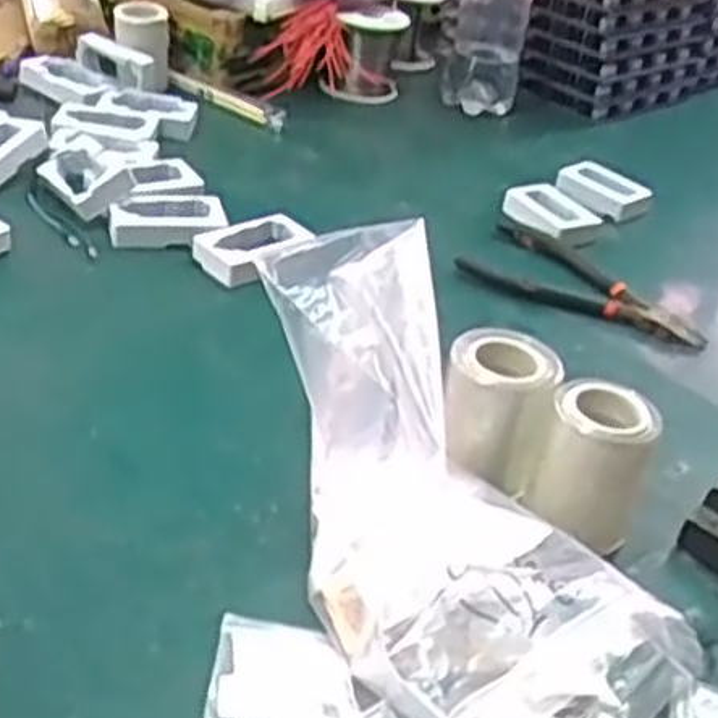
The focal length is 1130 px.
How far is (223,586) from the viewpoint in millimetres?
458

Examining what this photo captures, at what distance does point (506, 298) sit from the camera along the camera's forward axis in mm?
680

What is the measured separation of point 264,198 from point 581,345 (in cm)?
24.0

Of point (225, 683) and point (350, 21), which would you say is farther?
point (350, 21)

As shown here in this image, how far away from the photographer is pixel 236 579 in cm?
46.1

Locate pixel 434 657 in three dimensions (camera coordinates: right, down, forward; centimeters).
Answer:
(2.3, 9.3, 35.5)

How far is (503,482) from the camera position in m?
0.53

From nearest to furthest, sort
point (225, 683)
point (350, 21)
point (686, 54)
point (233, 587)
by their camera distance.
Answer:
point (225, 683) → point (233, 587) → point (350, 21) → point (686, 54)

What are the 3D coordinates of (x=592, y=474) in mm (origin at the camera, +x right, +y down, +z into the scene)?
(100, 50, 488)

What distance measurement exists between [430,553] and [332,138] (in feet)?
1.61

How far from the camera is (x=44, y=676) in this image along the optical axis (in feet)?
1.34

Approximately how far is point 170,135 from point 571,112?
36.9 cm

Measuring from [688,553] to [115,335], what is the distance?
306mm

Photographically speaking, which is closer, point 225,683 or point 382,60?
point 225,683

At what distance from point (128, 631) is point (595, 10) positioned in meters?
0.71

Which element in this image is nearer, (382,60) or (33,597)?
(33,597)

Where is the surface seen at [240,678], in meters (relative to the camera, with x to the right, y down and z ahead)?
(-0.043, 0.116, 0.416)

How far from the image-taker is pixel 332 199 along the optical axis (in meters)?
0.76

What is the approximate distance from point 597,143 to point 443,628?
24.84 inches

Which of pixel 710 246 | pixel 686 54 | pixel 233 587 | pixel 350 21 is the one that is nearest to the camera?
pixel 233 587

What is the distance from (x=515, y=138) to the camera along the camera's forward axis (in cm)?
93.2

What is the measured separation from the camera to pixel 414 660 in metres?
0.36

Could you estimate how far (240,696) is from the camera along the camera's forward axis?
408mm
